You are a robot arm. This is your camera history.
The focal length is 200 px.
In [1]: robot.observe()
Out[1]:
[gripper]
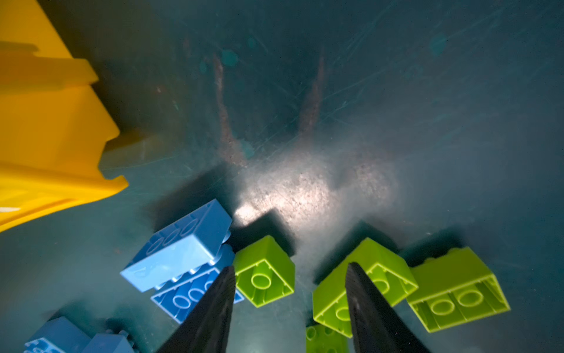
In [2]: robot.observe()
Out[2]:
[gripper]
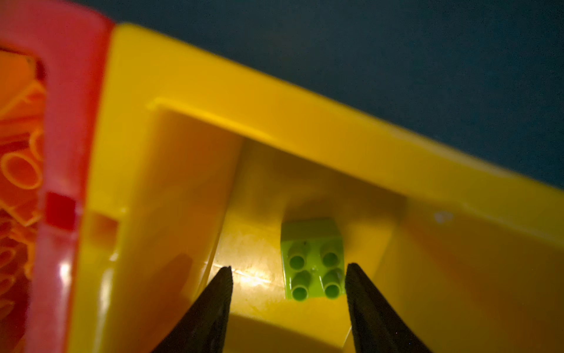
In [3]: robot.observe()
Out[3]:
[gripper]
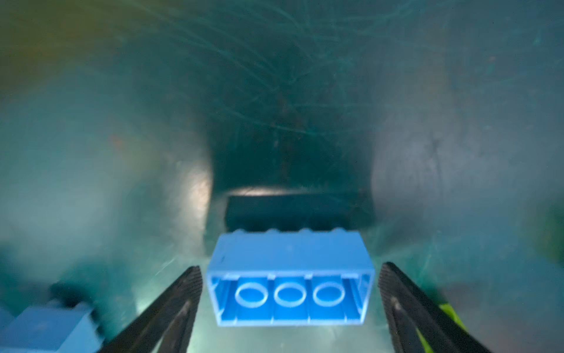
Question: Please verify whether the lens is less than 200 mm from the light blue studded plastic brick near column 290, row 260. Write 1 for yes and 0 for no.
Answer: 1

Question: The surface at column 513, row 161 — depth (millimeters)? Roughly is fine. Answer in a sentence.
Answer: The distance between the lens and the surface at column 513, row 161 is 82 mm.

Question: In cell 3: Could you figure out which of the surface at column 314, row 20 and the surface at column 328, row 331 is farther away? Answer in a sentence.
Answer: When the surface at column 314, row 20 and the surface at column 328, row 331 are compared by camera distance, the farther is the surface at column 328, row 331.

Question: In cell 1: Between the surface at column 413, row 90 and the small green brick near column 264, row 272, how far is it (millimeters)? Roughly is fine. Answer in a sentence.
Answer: Between the small green brick near column 264, row 272 and the surface at column 413, row 90, the distance is 126 mm.

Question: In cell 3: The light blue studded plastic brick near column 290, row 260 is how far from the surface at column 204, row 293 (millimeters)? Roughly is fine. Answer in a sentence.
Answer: The distance of the surface at column 204, row 293 from the light blue studded plastic brick near column 290, row 260 is about 71 mm.

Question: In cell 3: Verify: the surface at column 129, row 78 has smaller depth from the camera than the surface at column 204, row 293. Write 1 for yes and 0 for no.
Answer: 1

